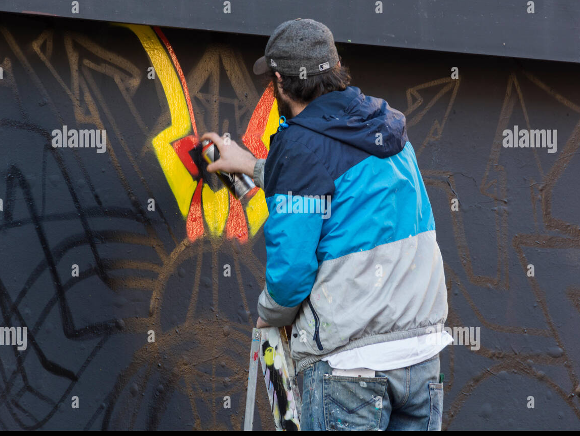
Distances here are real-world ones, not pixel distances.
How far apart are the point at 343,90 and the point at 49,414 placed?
217 cm

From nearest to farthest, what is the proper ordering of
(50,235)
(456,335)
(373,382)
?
(373,382)
(50,235)
(456,335)

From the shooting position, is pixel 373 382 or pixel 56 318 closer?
pixel 373 382

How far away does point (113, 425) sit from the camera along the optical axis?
3.51m

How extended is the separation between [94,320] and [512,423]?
98.6 inches

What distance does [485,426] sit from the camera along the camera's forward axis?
410 cm

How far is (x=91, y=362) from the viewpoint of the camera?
11.4 ft

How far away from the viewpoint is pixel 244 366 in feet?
12.2

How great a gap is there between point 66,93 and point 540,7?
2.63 metres

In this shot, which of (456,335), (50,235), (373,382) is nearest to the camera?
(373,382)

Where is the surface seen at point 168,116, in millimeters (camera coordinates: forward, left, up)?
(3600, 623, 521)

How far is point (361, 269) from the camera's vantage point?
2222 millimetres

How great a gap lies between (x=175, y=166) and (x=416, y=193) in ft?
5.28

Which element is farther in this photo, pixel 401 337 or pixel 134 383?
pixel 134 383

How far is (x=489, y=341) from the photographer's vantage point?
4.12 metres

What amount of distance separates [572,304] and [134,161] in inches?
108

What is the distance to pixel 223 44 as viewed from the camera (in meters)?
3.66

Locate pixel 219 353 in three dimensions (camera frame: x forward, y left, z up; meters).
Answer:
(3.69, 0.37, -0.71)

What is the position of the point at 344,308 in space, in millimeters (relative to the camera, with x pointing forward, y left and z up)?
(2241, -175, -292)

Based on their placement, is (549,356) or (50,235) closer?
(50,235)

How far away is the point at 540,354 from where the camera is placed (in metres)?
4.18

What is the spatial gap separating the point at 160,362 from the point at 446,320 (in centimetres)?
169

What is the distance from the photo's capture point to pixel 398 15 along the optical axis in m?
3.72
